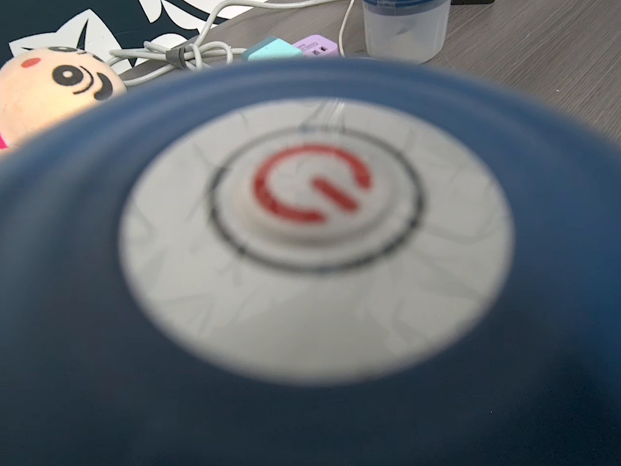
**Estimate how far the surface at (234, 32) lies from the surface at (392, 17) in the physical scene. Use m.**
0.270

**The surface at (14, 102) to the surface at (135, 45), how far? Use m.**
0.286

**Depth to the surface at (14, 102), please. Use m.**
0.253

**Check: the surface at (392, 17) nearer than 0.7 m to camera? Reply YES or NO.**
YES

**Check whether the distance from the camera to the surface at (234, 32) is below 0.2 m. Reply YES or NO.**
NO

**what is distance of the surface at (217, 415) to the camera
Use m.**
0.080

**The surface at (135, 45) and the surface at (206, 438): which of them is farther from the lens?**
surface at (135, 45)

